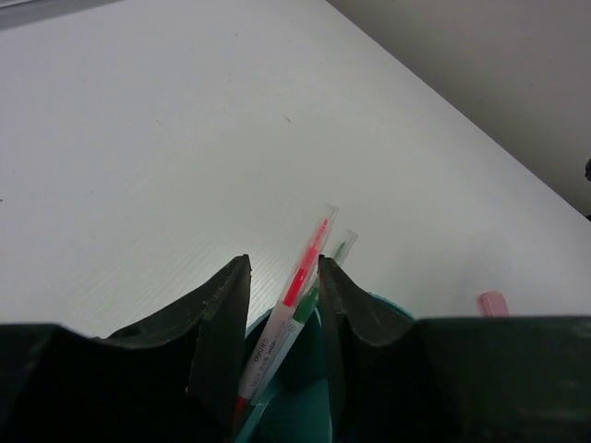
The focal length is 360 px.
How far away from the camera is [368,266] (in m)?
0.335

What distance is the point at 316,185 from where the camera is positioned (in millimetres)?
360

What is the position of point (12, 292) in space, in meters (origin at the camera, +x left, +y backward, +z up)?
(0.175, -0.218, -0.043)

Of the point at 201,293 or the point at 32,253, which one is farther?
the point at 32,253

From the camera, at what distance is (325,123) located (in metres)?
0.413

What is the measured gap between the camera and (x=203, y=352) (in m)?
0.083

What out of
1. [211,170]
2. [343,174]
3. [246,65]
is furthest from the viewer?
[246,65]

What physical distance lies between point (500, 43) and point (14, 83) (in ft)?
2.003

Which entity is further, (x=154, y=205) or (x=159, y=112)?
(x=159, y=112)

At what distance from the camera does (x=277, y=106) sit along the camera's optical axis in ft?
1.299

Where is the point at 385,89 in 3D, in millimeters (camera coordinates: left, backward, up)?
(-120, -501, 185)

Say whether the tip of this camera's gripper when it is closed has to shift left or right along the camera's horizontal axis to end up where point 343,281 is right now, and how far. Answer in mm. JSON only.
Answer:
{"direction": "right", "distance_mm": 21}

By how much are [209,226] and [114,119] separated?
12.5 cm

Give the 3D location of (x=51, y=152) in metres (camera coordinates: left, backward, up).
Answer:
(0.187, -0.271, 0.052)

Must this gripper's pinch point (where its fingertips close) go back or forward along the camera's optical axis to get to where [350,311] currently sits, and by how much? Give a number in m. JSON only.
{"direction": "back", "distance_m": 0.061}

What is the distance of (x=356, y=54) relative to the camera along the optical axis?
0.518m

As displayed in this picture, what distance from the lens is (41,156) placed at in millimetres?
267

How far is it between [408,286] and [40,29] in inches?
16.19

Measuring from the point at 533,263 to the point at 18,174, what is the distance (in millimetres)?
525

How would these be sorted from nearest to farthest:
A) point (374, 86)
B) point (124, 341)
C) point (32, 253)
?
1. point (124, 341)
2. point (32, 253)
3. point (374, 86)

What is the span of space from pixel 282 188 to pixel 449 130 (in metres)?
0.307

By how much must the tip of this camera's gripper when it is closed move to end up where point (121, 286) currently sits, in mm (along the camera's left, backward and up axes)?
(114, -95, -25)

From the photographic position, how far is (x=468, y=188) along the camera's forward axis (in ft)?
1.513

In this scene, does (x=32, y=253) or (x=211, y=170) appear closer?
(x=32, y=253)

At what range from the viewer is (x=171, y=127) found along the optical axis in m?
0.326

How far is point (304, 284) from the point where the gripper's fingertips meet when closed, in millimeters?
31

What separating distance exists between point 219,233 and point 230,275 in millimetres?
175
